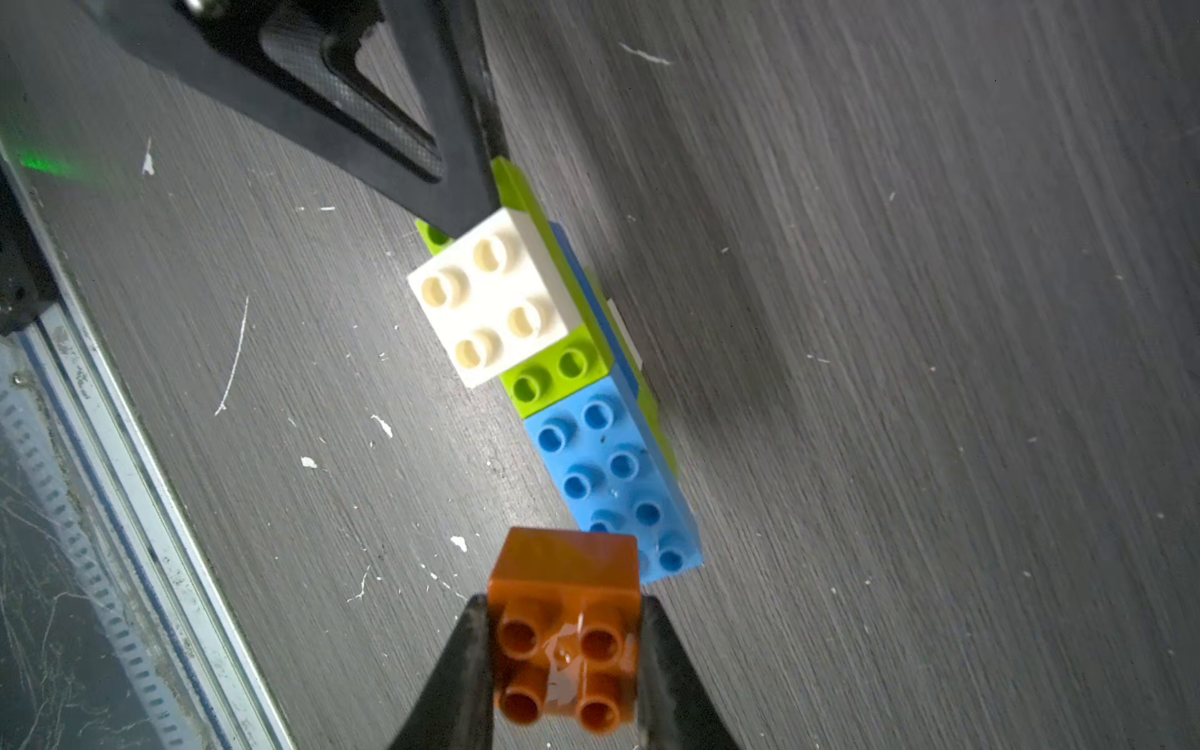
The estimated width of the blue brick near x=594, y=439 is 31 millimeters.
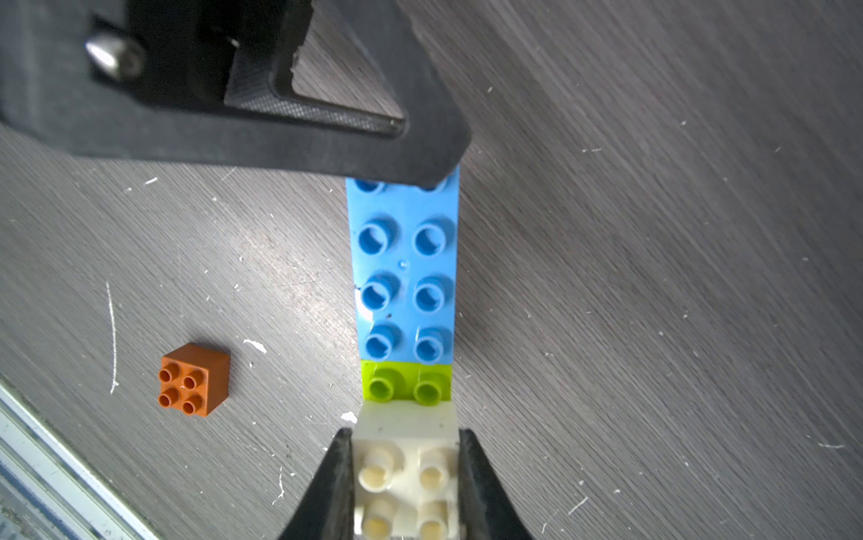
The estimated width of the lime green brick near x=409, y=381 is 11 millimeters.
